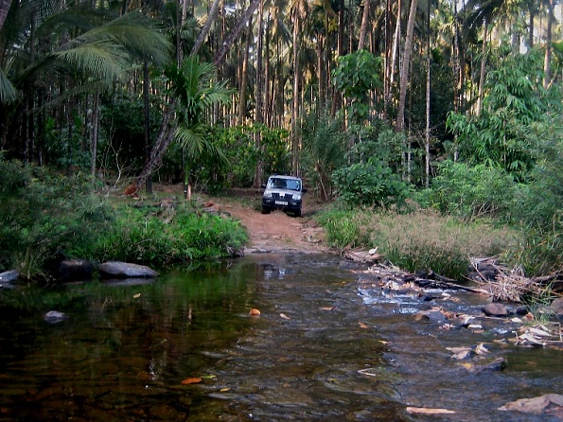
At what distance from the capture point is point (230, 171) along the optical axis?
28.2 metres

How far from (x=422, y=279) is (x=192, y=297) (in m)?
4.39

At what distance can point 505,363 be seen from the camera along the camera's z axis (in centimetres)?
640

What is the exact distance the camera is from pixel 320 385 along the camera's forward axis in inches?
228

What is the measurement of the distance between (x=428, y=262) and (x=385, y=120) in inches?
583

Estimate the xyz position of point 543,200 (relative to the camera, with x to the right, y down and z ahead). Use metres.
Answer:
(4.13, -0.17, 9.68)

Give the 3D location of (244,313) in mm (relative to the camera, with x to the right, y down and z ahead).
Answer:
(-536, 1498, 9158)

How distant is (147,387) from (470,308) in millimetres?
5659

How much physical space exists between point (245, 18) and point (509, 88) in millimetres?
10353

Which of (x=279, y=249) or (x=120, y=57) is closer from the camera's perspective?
(x=120, y=57)

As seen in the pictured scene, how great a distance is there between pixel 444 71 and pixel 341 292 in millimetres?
22318

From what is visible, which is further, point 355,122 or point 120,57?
point 355,122

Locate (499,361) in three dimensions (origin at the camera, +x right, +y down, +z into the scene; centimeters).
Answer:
(225, 156, 635)

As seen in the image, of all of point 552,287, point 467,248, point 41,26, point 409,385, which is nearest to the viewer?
point 409,385

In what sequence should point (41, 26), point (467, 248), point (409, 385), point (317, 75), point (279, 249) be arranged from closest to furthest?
point (409, 385) → point (467, 248) → point (41, 26) → point (279, 249) → point (317, 75)

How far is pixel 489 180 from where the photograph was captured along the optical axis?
58.2 feet

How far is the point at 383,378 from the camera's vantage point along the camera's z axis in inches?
237

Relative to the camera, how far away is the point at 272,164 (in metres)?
32.7

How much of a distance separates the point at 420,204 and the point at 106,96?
13576 mm

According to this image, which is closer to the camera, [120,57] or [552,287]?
[552,287]

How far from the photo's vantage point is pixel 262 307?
9600mm

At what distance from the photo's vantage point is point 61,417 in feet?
15.9

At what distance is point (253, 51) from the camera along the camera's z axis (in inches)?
1837
